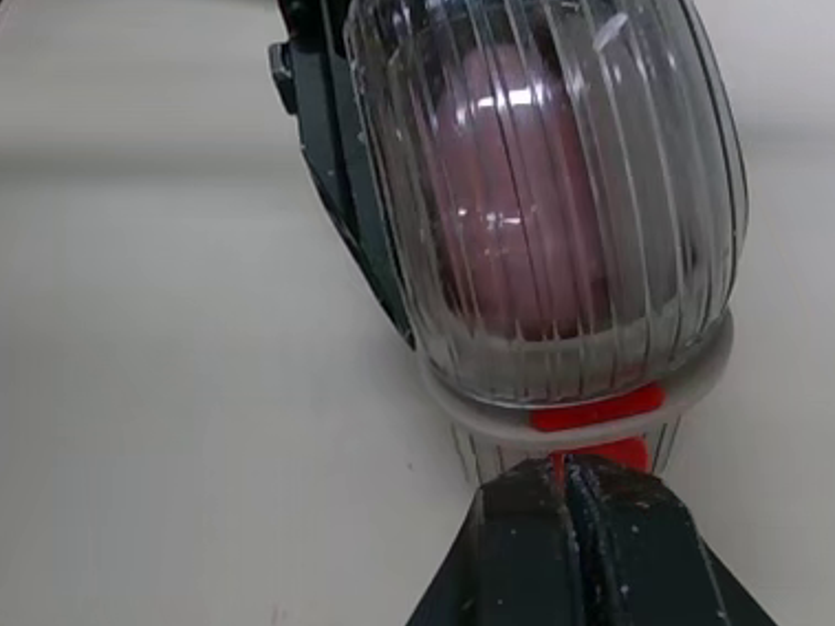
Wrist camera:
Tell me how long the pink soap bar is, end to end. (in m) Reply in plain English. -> The estimated length of the pink soap bar is 0.036 m.
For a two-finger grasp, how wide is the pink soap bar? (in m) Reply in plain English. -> The physical width of the pink soap bar comes out to 0.019 m.
